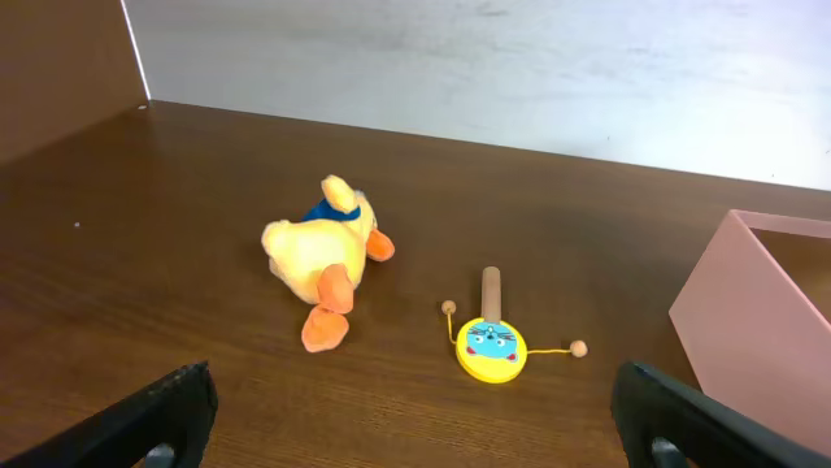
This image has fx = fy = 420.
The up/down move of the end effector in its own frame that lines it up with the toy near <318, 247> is 7.0 centimeters down.
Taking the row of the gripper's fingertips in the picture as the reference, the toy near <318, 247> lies above it.
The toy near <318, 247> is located 22.2 centimeters from the end effector's fingertips.
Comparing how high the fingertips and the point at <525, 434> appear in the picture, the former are higher.
